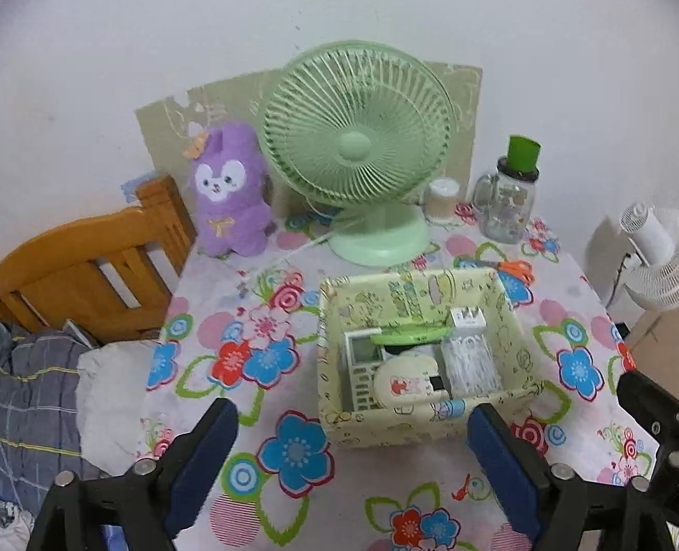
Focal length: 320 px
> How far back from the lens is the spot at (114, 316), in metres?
about 0.722 metres
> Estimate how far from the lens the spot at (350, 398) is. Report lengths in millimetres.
about 316 millimetres
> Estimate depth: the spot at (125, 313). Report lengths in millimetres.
about 721 millimetres
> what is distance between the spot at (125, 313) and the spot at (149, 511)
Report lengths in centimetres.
about 86.4 centimetres
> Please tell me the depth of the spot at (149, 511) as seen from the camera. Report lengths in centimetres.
about 4.9 centimetres
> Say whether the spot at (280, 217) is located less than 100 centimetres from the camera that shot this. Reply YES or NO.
YES
